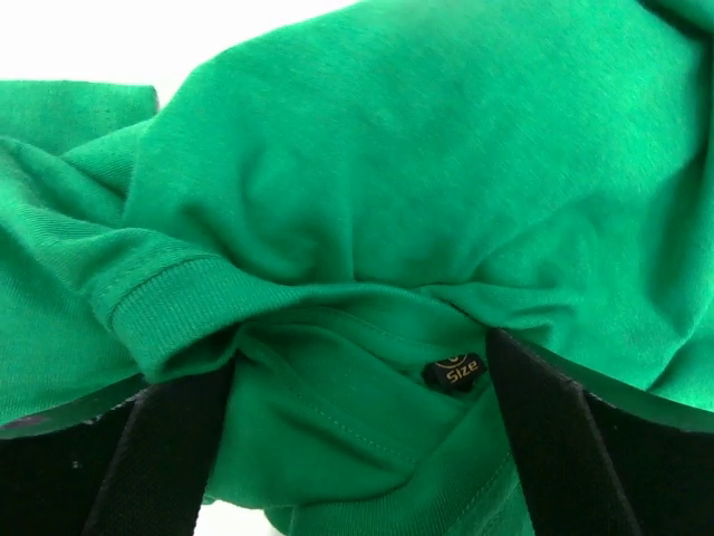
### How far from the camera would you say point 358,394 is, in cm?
The camera is 12.4 centimetres from point 358,394.

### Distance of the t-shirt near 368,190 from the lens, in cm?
Roughly 11.4 centimetres.

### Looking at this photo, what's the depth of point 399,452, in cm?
Depth: 12.6 centimetres.

